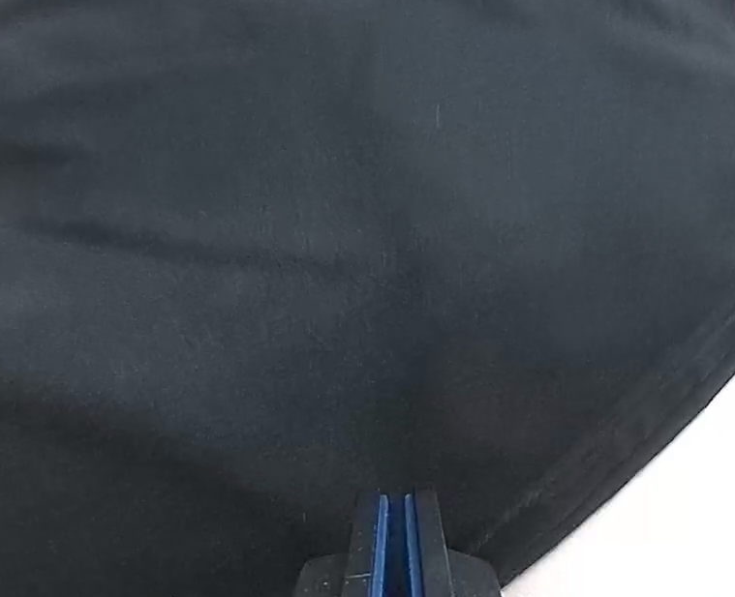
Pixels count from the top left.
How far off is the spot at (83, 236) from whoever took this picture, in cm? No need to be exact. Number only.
14
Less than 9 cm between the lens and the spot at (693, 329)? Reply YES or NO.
NO.
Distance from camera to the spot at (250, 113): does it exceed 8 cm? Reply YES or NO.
YES.
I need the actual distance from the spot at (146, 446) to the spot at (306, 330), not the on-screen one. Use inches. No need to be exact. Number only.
2
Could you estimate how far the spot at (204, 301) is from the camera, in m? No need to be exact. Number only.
0.14
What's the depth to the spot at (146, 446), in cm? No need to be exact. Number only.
12
